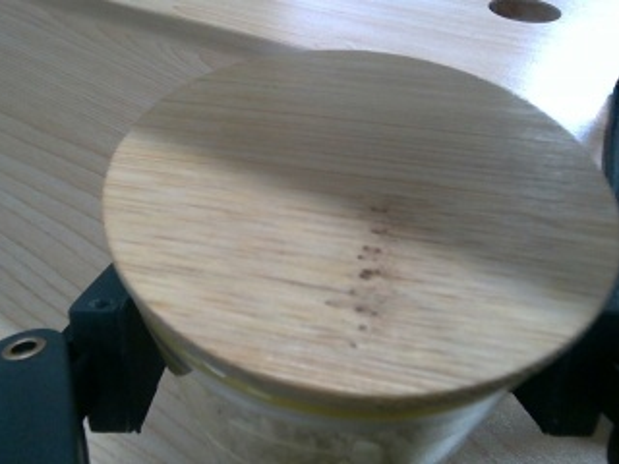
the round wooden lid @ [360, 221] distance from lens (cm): 4.4
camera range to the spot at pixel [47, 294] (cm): 13.8
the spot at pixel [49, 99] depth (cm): 22.0
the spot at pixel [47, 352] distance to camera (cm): 6.0
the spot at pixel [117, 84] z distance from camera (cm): 23.2
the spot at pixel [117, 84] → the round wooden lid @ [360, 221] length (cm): 23.5
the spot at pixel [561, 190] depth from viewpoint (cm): 4.8
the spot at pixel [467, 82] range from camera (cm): 6.3
